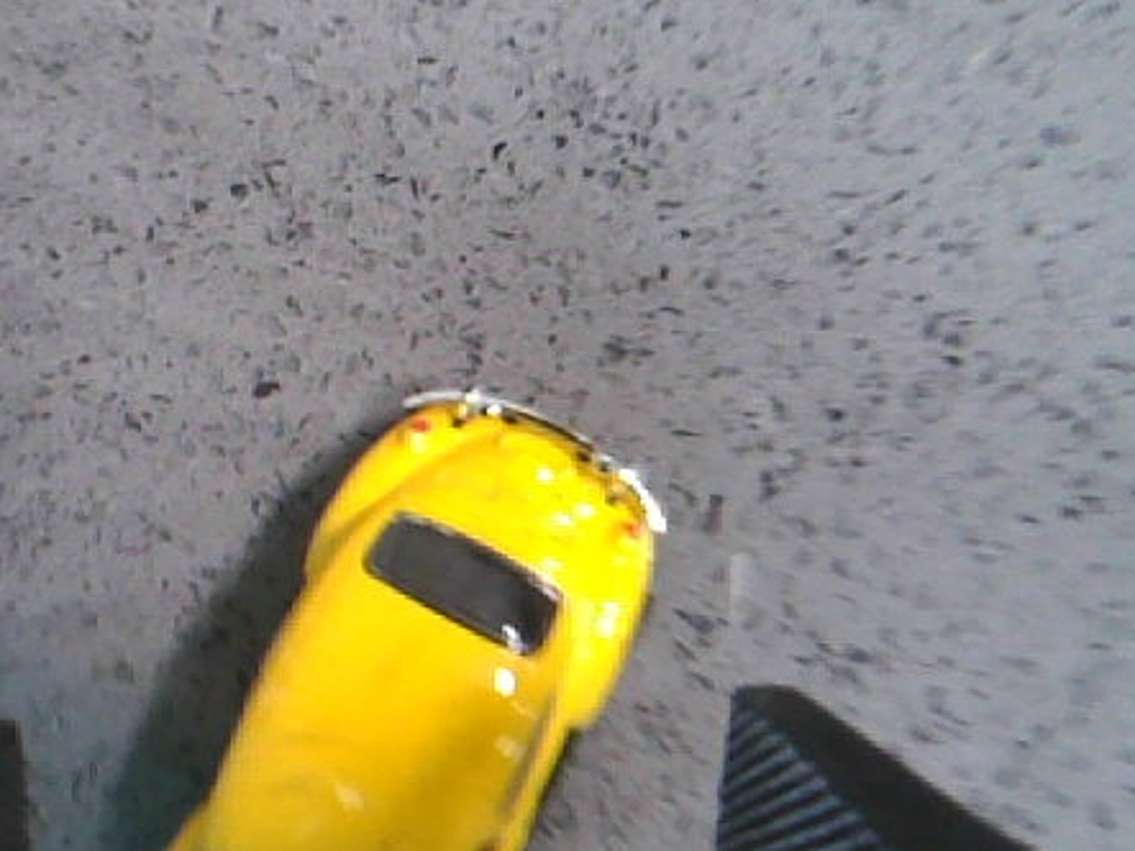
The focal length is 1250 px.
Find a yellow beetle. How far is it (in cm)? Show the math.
Pixel: (459, 629)
Opposite edges: (249, 697), (528, 832)
Size in pixels = sqrt((528 - 249)^2 + (832 - 697)^2) = 310 px
True size ≈ 4.3 cm
Depth = focal length * true size / size in pixels = 1250 * 4.3 / 310 = 17.3 cm
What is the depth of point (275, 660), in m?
0.167
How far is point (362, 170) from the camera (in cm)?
19.7
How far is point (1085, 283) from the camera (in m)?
0.177
